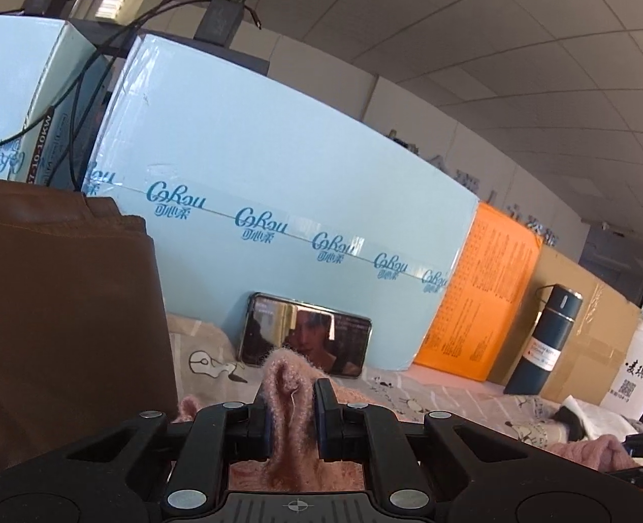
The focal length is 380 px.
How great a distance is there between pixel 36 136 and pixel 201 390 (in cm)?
28.6

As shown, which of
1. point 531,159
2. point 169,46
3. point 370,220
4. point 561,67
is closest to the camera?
point 169,46

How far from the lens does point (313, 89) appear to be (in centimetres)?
391.3

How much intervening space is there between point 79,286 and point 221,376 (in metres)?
0.148

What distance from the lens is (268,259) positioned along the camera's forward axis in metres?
0.381

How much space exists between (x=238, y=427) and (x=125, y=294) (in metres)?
0.157

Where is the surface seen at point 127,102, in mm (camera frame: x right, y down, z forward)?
(-164, -142, 277)

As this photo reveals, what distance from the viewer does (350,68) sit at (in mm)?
3976

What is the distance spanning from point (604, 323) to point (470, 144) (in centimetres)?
442.0

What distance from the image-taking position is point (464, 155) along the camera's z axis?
4547 mm

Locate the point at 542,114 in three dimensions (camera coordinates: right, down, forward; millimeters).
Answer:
(2205, -1503, 3115)

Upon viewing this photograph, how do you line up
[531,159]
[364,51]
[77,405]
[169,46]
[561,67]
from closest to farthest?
[77,405] < [169,46] < [561,67] < [364,51] < [531,159]

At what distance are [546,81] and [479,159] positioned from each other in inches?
83.54

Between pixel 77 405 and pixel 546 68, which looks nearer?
pixel 77 405

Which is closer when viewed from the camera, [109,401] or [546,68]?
[109,401]

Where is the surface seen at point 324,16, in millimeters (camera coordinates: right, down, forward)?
(64, -2304, 3013)

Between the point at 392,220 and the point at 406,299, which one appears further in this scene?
the point at 406,299

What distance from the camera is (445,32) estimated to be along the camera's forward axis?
8.431ft

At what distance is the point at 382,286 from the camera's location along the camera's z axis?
462mm

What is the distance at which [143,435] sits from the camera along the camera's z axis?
0.075m

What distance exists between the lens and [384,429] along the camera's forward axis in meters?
0.085

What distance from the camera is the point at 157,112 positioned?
293mm

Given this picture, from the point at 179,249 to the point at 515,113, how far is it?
409.9 centimetres
